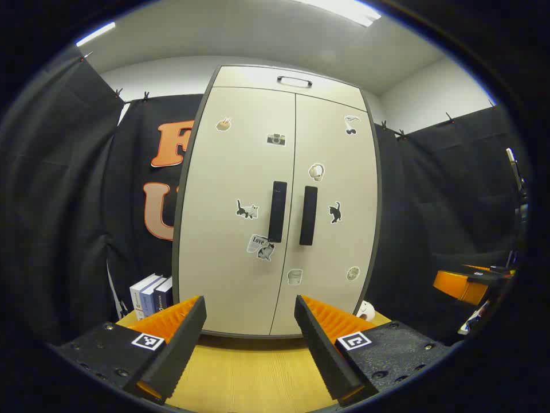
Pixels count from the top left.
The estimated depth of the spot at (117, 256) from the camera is 68.1 centimeters.
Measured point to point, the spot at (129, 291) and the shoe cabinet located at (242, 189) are 100.0 centimeters apart.
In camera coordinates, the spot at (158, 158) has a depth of 78.4 centimeters.
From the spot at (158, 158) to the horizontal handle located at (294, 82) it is 76.5 centimeters.
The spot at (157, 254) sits 77.3 centimeters from the camera.
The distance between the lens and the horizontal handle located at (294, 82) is 46.3 centimeters.
